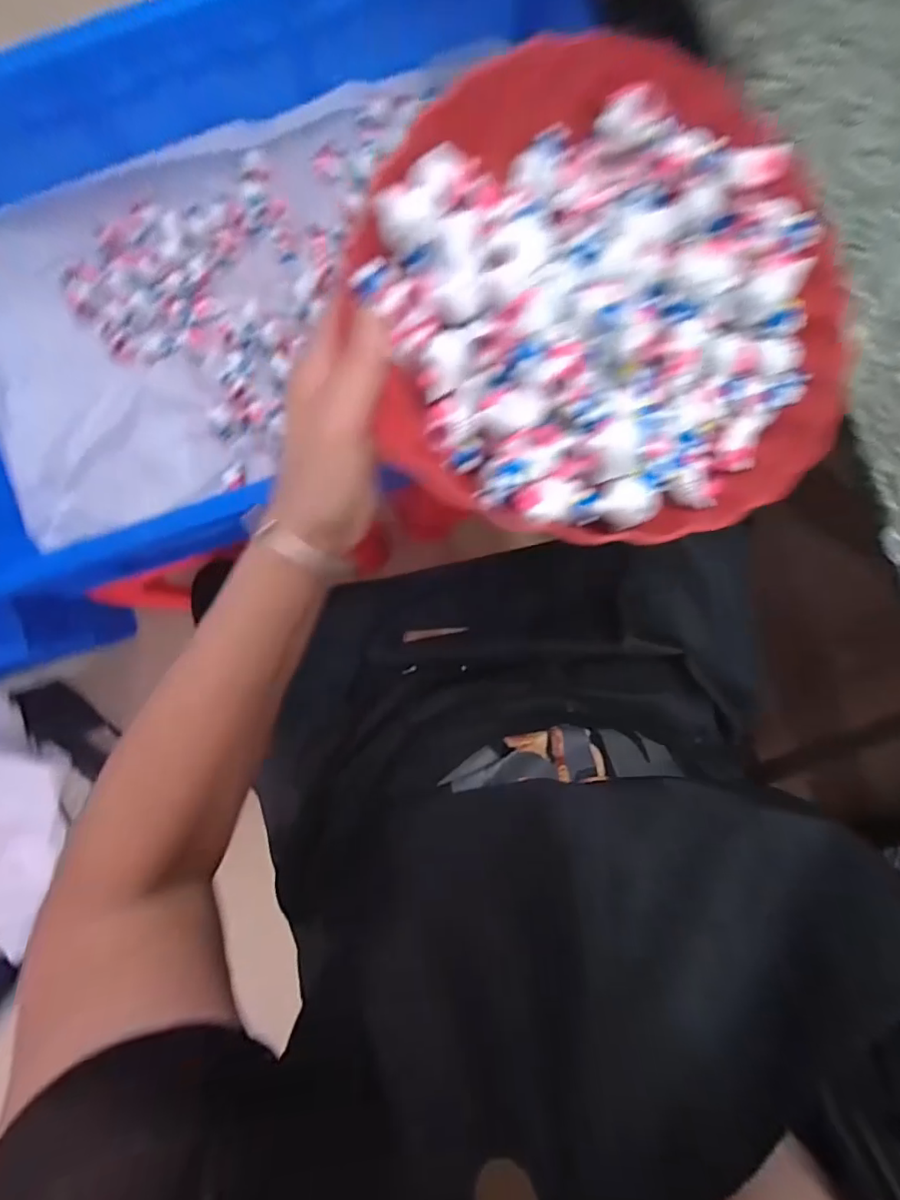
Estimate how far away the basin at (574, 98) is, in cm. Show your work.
Edges: (596, 32), (596, 543)
Actual size ≈ 24.8 cm
Size in pixels = 543 − 32 = 511 px
Focal length ≈ 540 px
Distance from the camera = focal length × actual size ÷ size in pixels = 540 × 24.8 ÷ 511 = 26.2 cm
